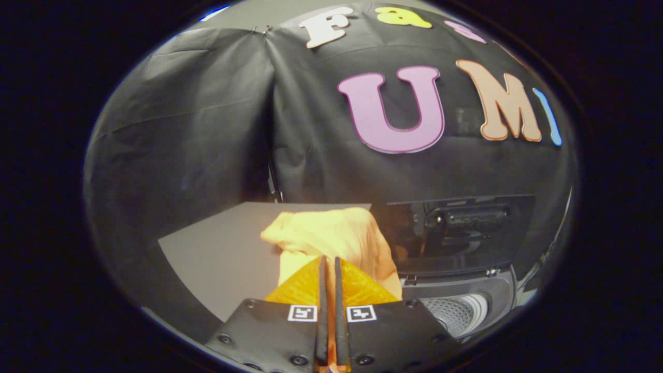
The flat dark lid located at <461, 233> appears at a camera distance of 29 cm.
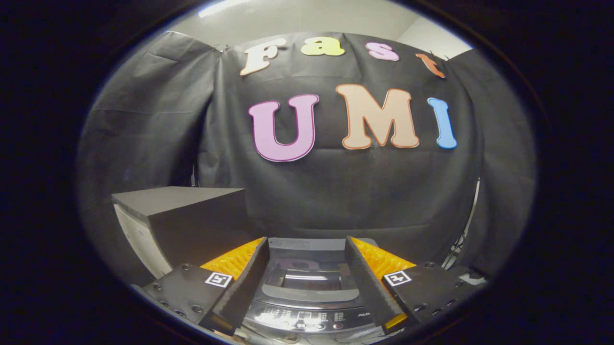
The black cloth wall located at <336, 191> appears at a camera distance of 58 cm.
